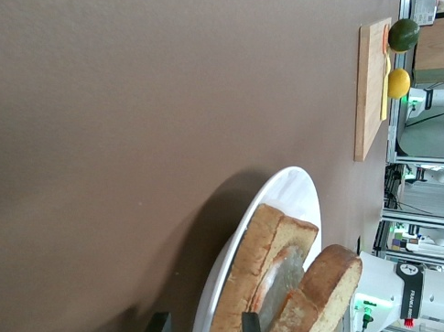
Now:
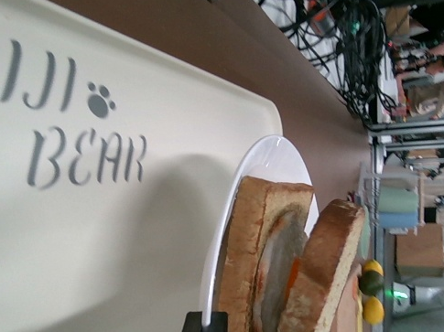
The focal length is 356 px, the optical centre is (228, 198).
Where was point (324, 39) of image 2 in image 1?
out of view
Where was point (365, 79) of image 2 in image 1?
out of view
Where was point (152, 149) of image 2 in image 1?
out of view
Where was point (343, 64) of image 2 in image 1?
out of view
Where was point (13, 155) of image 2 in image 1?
out of view
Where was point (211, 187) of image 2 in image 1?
out of view
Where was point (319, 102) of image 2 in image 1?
out of view
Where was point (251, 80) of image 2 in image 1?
out of view
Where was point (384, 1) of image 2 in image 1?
out of view
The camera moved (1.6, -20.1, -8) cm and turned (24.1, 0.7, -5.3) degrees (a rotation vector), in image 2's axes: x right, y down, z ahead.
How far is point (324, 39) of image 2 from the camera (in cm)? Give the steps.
Same point in image 1: out of view, so can't triangulate
Estimated depth ~ 65.5 cm
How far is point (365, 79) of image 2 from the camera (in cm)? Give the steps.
Same point in image 1: out of view, so can't triangulate
Estimated depth ~ 102.7 cm
